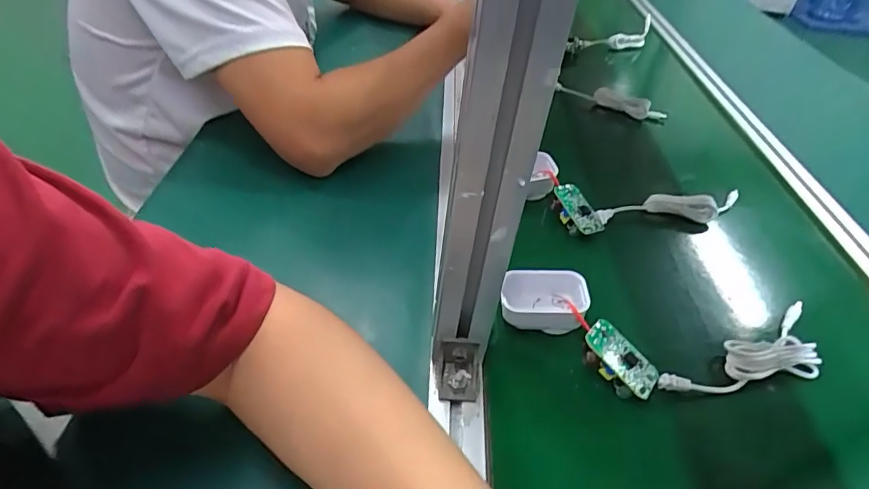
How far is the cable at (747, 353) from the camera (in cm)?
39.9
